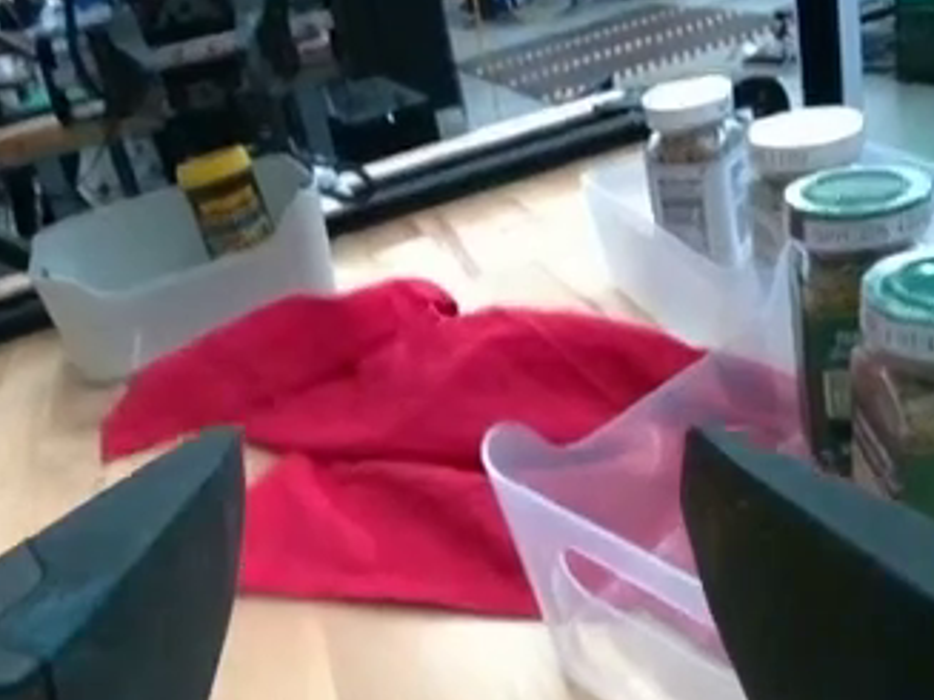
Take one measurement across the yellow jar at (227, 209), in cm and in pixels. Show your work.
Physical span ≈ 6.4 cm
Edge pixels: (208, 152), (240, 247)
Apparent span = √((240 - 208)² + (247 - 152)²) = 100 px
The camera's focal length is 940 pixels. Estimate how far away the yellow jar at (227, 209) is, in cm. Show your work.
Depth = focal length · physical span / apparent span = 940 · 6.4 / 100 = 60.2 cm
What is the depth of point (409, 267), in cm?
65.9
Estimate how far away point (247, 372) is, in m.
0.505
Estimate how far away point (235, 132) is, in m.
0.612
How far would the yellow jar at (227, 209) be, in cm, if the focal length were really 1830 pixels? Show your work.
Depth = focal length · physical span / apparent span = 1830 · 6.4 / 100 = 117.1 cm
